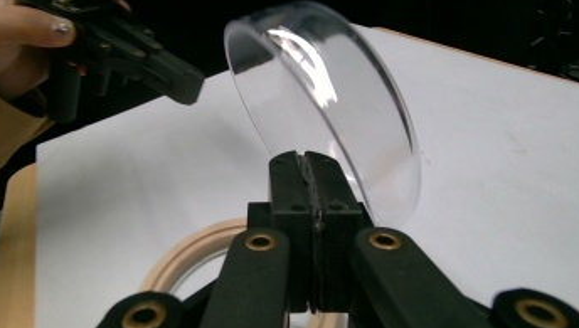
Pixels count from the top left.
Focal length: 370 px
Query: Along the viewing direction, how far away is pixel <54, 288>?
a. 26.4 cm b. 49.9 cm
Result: a
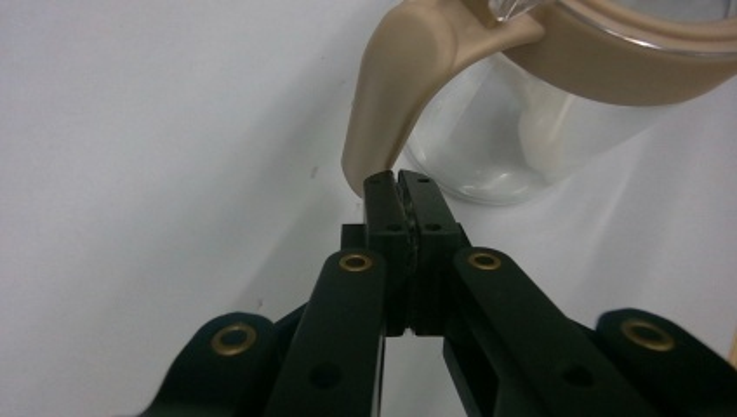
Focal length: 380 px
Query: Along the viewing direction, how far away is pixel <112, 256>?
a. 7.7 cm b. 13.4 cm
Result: b
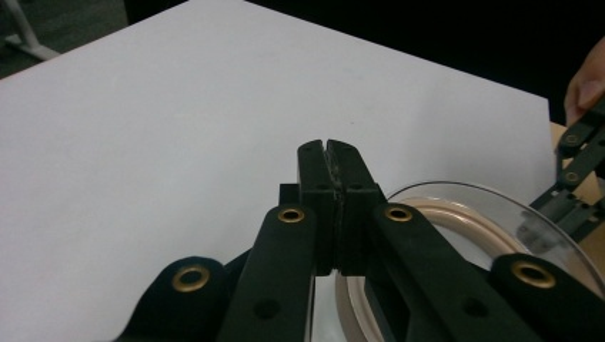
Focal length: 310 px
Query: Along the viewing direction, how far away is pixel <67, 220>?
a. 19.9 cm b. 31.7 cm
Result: a
